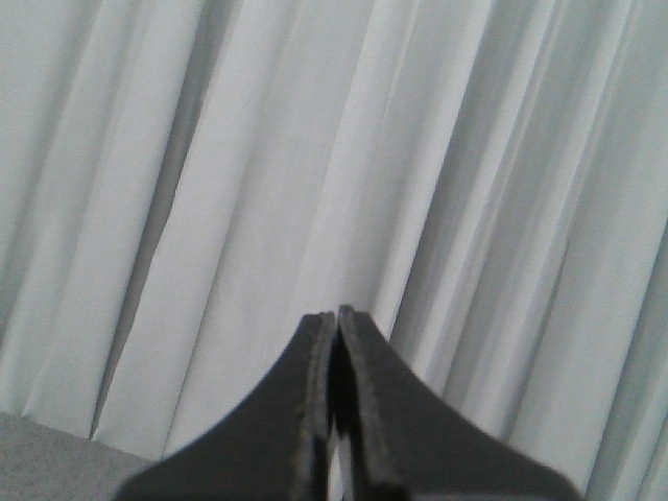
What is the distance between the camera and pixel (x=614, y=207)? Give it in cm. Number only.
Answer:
73.0
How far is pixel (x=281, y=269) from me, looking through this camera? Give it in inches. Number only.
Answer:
26.4
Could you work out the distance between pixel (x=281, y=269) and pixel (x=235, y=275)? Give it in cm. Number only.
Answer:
6.4
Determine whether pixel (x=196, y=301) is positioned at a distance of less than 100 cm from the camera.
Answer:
Yes.
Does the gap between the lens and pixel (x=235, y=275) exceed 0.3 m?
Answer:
Yes.
